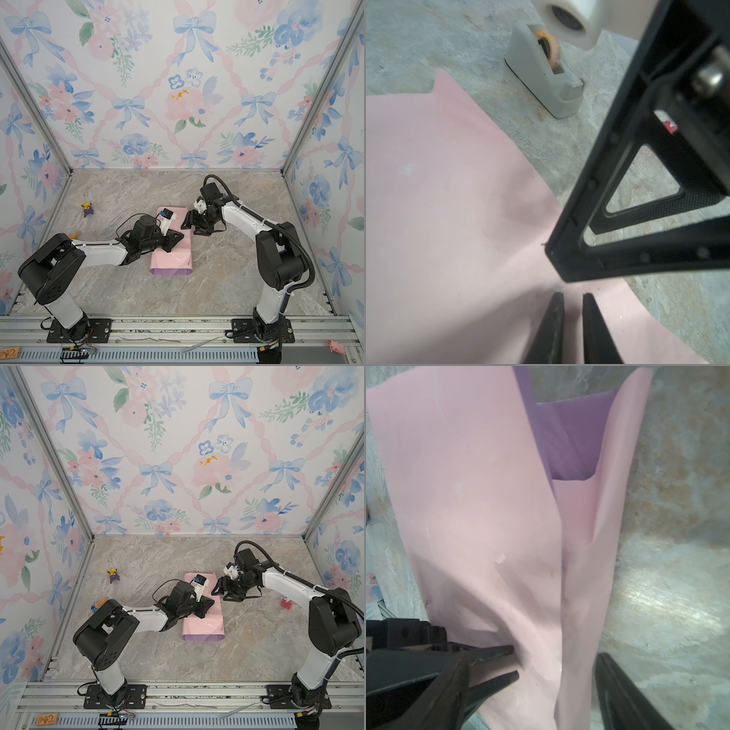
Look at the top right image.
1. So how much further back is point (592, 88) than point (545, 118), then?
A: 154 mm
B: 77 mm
B: 77 mm
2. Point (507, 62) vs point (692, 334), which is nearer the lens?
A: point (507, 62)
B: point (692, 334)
B: point (692, 334)
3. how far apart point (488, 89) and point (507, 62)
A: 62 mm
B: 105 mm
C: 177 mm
A: 62 mm
